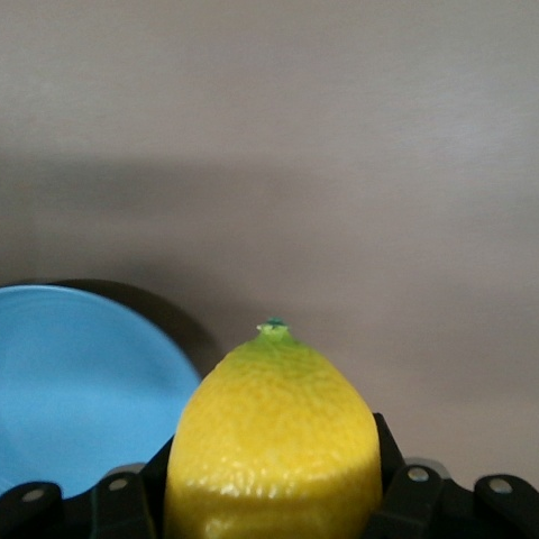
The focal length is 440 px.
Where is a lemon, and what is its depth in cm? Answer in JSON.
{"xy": [274, 459], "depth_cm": 9.3}
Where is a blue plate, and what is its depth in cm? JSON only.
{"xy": [72, 387], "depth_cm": 28.5}
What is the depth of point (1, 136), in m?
0.256
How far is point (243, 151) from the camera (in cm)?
26.1
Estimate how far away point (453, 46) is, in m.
0.249
